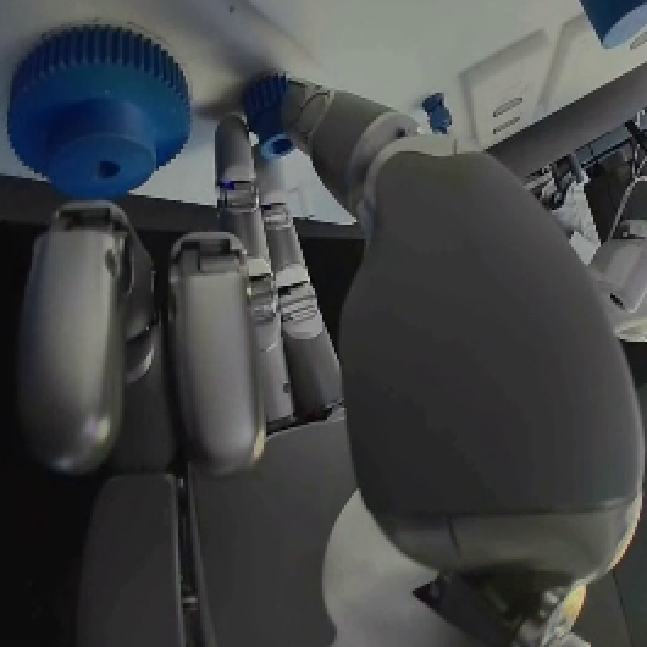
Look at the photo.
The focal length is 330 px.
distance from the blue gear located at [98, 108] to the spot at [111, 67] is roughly 1.2 cm
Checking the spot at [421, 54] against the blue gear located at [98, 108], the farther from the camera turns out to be the spot at [421, 54].
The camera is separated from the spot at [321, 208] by 27.5 cm.
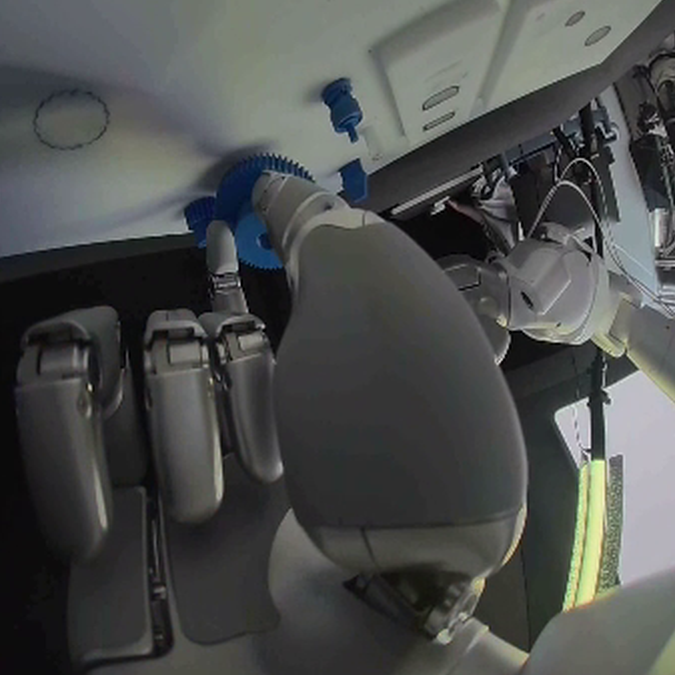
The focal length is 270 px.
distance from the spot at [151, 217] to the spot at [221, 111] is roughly 7.9 cm
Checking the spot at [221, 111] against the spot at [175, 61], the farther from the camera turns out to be the spot at [221, 111].
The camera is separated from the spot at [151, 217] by 12.2 cm.
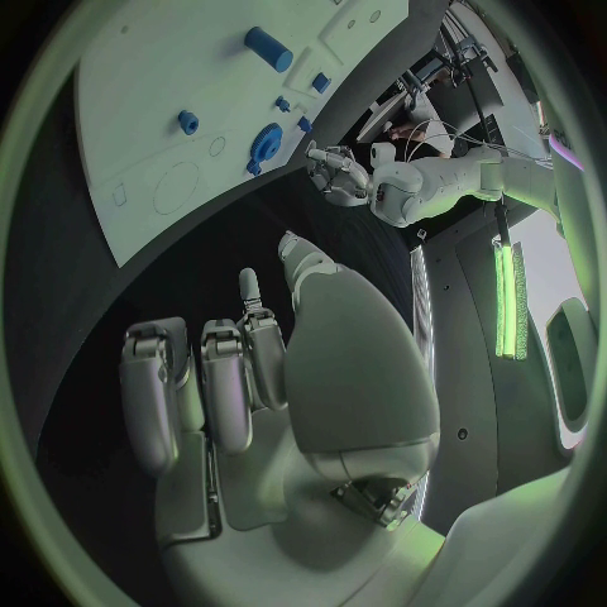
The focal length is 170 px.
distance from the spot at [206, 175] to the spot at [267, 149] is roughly 10.1 cm
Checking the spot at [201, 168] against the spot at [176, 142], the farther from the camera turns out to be the spot at [201, 168].
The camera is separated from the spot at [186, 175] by 15.0 cm.
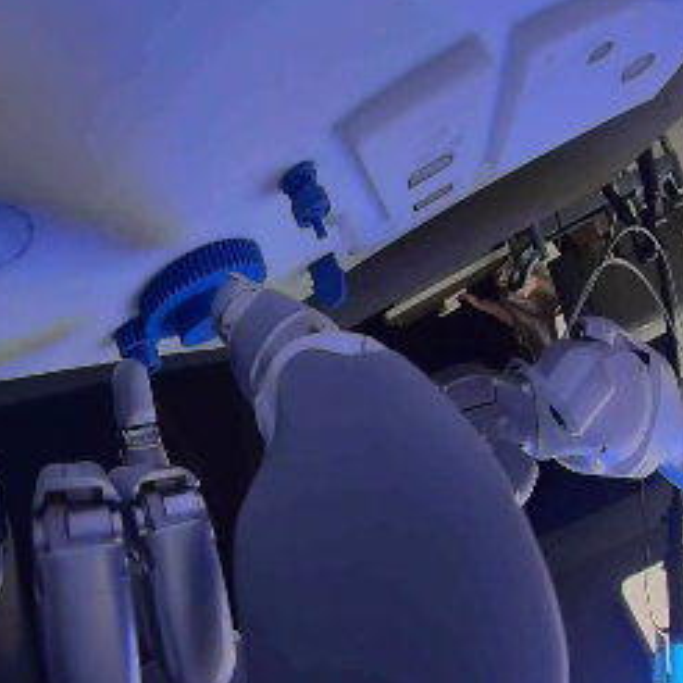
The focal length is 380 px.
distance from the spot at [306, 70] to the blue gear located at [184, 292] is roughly 8.6 cm
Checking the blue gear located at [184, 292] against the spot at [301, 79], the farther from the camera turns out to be the blue gear located at [184, 292].
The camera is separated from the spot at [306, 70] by 9.0 cm.
